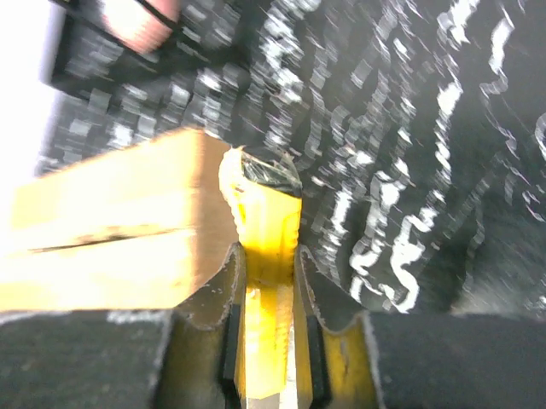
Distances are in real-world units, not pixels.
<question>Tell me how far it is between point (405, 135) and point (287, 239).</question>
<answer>26.4 cm</answer>
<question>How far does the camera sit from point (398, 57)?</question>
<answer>36.7 cm</answer>
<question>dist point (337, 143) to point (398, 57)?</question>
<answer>11.5 cm</answer>
